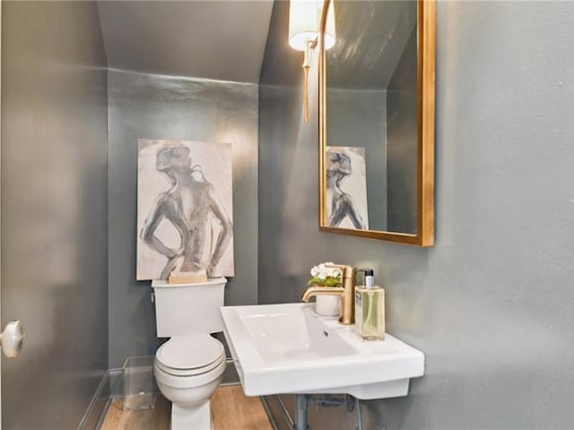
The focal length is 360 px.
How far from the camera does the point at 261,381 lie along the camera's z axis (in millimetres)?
814

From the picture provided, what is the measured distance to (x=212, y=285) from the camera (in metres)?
2.47

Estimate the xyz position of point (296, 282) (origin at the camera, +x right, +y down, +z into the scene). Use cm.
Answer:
(5, 36, 192)

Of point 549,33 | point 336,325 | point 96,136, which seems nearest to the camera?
point 549,33

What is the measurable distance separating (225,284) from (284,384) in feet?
6.32

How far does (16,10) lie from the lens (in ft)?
3.64

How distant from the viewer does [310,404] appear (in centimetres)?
152

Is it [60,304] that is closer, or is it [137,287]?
[60,304]

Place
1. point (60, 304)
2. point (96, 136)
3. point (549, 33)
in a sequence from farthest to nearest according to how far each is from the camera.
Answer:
point (96, 136) → point (60, 304) → point (549, 33)

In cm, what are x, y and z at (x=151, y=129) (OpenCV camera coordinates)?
(-101, -63, 266)

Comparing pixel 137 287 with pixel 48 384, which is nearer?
pixel 48 384

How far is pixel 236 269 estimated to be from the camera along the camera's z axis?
9.21ft

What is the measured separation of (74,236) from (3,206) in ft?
2.41

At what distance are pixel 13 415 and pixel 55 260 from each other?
1.88ft

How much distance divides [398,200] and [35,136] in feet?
4.13

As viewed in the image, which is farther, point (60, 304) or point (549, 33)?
point (60, 304)

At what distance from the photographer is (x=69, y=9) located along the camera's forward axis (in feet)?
5.39

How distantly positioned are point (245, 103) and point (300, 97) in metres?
1.05

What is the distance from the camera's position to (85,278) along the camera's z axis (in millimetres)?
1925

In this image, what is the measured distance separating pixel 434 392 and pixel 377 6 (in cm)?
116

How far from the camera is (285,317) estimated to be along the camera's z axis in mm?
1376

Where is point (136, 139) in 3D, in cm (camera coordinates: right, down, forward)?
(-110, -55, 263)

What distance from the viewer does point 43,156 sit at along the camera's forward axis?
136 centimetres
